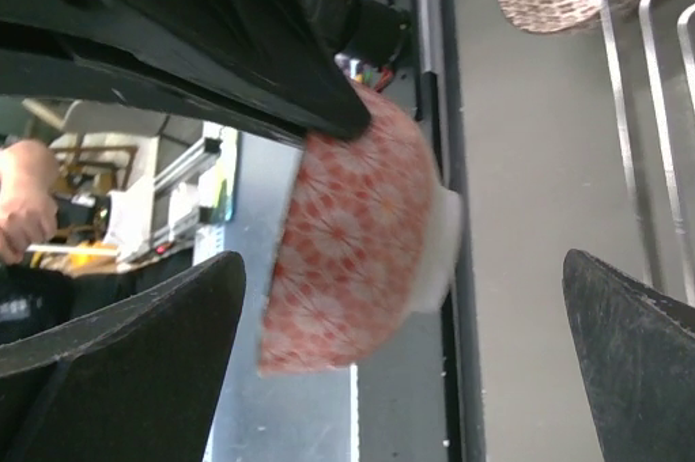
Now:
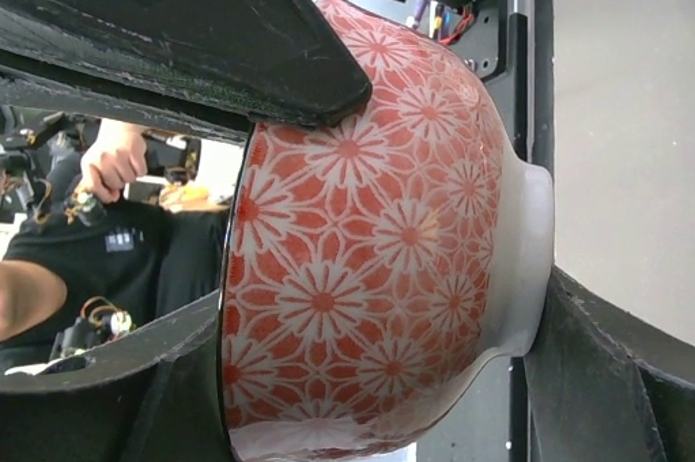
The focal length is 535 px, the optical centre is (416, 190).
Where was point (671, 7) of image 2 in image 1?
[550, 67]
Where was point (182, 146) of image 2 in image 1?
[90, 203]
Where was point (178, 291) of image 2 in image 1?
hidden
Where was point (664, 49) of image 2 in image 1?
[548, 98]
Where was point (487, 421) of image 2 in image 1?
[425, 426]
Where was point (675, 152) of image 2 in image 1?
[562, 177]
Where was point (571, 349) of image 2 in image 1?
on the gripper
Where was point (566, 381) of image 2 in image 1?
on the gripper
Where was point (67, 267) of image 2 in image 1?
out of view
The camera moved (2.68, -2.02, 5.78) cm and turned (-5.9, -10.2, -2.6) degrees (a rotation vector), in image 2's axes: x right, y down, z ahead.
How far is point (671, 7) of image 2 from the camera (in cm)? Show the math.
In image 1: (550, 67)
Lens distortion: small
Corrected for the turn = (550, 67) rotated by (5.9, 10.2, 2.6) degrees = (671, 6)
Parallax in y = 6 - 7 = -1 px, too small to triangulate
Depth by eye ≈ 30.9 cm
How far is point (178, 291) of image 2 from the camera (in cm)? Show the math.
In image 1: hidden, so can't triangulate
Depth by eye ≈ 113.8 cm
